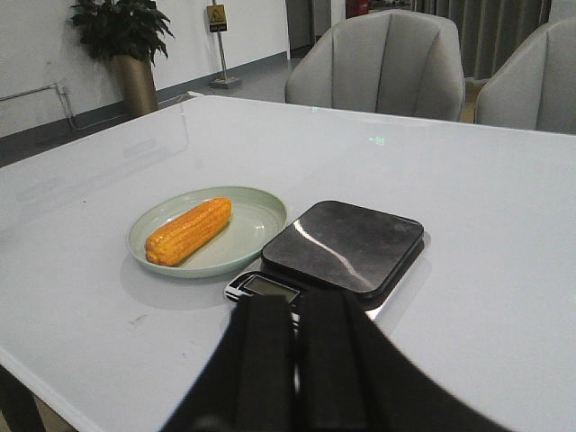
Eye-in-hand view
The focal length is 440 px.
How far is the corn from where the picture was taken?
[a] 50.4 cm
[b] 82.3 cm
[a]
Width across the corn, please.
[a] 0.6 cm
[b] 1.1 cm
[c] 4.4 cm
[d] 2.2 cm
[c]
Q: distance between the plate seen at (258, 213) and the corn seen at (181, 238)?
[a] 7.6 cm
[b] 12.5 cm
[b]
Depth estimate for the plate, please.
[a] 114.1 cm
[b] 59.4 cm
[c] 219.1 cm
[b]
